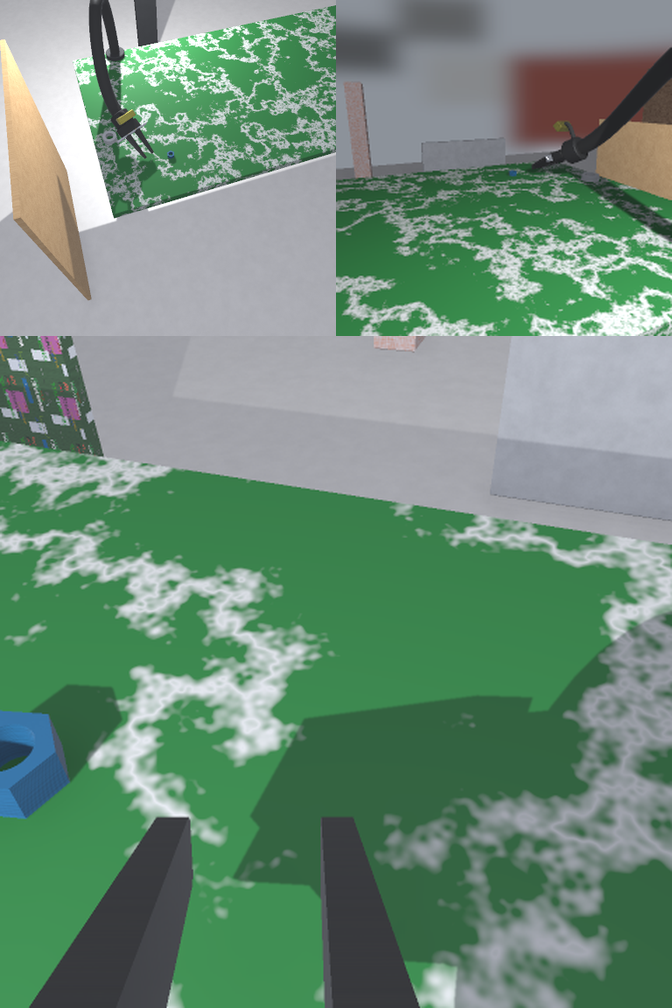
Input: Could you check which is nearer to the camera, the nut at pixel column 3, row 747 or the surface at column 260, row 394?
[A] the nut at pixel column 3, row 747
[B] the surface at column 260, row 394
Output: [A]
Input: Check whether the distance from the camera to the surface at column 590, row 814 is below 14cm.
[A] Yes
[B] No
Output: [B]
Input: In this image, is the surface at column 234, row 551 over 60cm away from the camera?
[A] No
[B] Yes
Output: [A]
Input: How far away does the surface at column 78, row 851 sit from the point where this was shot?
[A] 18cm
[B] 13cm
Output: [A]
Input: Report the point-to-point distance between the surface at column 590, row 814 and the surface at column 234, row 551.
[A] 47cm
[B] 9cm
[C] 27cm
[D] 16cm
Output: [D]
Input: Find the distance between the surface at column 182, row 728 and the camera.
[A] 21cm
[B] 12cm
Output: [A]
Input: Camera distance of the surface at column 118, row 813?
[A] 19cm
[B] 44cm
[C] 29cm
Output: [A]
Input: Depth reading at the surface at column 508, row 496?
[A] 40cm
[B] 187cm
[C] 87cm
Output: [B]
